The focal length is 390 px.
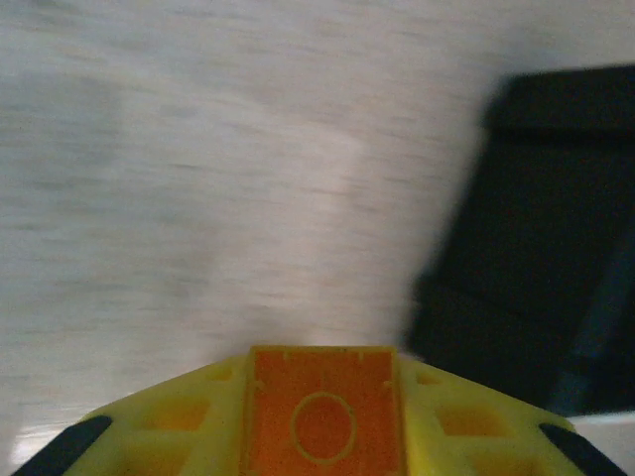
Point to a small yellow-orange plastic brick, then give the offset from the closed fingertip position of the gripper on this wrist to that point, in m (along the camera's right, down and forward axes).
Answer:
(319, 411), offset (-0.001, 0.001, -0.014)

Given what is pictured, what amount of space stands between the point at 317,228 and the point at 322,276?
0.069 ft

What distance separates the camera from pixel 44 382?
114 millimetres

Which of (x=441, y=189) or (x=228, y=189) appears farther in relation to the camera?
(x=441, y=189)

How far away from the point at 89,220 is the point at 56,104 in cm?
3.2

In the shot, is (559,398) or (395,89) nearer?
(559,398)

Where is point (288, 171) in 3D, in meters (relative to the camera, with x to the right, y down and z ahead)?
(-0.011, -0.024, 0.140)

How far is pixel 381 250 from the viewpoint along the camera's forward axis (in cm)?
17.5

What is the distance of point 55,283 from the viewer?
10.9 centimetres

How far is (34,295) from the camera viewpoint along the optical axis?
0.352 ft

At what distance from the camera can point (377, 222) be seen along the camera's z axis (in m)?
0.17

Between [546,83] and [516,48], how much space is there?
3.3 cm

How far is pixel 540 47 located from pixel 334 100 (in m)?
0.13

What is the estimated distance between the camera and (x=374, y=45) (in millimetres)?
146

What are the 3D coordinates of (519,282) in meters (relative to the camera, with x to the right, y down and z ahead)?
(0.081, 0.018, 0.154)

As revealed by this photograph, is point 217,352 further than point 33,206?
Yes

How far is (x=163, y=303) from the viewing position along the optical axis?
0.13m

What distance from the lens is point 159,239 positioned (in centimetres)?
12.2
